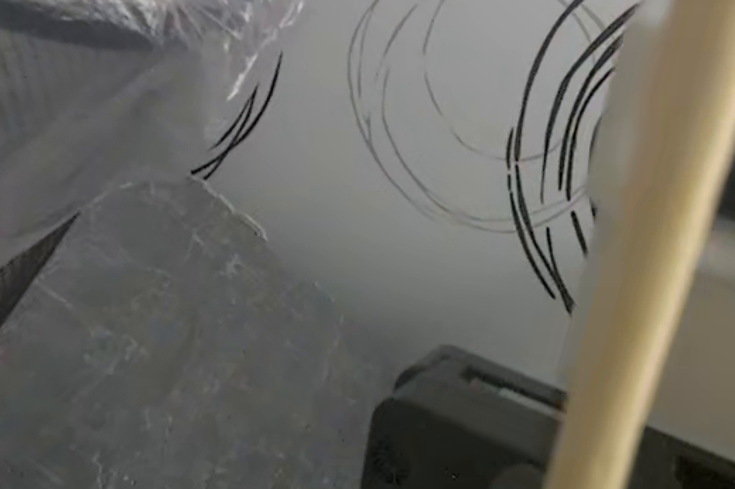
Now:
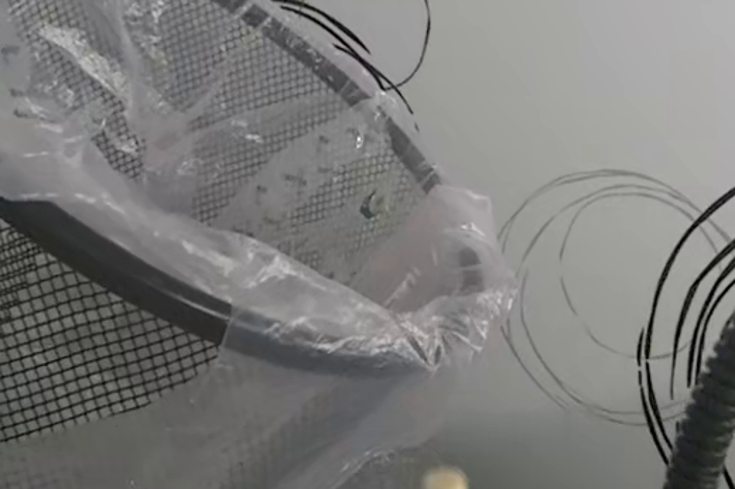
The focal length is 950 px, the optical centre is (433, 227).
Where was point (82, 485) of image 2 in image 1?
out of view
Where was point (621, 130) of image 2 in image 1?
out of view
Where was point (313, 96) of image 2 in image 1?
out of view
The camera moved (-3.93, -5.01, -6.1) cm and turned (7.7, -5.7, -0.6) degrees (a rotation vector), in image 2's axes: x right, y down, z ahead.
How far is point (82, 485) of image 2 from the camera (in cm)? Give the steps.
Match in image 1: out of view, so can't triangulate
Depth by eye ≈ 25.3 cm
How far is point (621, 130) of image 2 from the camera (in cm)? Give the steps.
Match in image 1: out of view, so can't triangulate
Depth by eye ≈ 73.6 cm
